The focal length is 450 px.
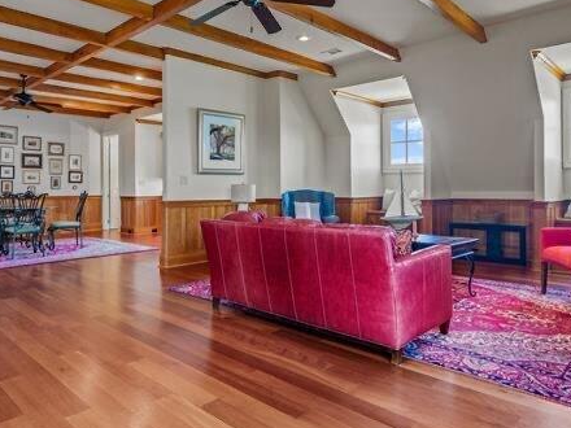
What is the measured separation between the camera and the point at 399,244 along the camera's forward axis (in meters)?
2.71

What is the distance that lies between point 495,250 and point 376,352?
392cm

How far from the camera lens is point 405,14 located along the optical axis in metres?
4.70

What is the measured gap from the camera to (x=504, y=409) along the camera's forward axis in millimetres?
2184

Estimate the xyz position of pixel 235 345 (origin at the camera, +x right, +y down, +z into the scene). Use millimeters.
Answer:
(-333, 861, 2983)

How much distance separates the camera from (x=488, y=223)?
5971 millimetres

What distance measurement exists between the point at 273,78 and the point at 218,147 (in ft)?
4.90

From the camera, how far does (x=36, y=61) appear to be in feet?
20.4

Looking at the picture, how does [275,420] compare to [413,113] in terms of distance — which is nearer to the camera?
[275,420]

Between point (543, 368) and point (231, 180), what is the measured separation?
4.81m

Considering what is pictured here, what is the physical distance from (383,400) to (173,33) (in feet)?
14.8

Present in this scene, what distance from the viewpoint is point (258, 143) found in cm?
698

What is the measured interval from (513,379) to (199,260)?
175 inches

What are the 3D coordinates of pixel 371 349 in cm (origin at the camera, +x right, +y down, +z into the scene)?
(55, 86, 294)

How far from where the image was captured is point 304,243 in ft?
9.70

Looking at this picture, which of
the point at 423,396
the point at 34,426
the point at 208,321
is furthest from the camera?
the point at 208,321

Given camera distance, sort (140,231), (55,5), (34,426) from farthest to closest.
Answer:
(140,231), (55,5), (34,426)

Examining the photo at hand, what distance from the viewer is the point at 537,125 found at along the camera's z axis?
5.44m

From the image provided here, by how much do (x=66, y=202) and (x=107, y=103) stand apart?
2.57 m

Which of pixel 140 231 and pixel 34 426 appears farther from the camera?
pixel 140 231

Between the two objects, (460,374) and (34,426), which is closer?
(34,426)

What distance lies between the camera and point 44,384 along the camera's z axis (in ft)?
7.75

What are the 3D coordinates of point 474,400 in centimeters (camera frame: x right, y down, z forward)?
(92, 90, 228)
